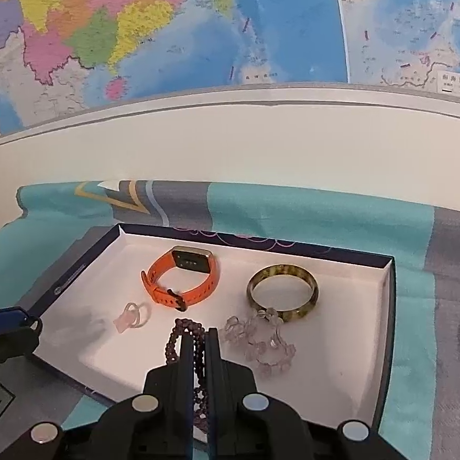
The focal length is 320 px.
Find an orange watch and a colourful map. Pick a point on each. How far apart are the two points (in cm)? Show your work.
Orange watch: pixel (181, 257), depth ≈ 31.4 cm
Colourful map: pixel (76, 7), depth ≈ 29.6 cm
Gap across the image ≈ 35.3 cm
Depth gap = 31.4 - 29.6 = 1.8 cm
Straight-line distance = √(gap across the image² + depth gap²) = √(35.3² + 1.8²) = 35.3 cm
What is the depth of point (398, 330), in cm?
21.1
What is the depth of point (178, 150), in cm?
37.7
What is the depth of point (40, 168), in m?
0.536
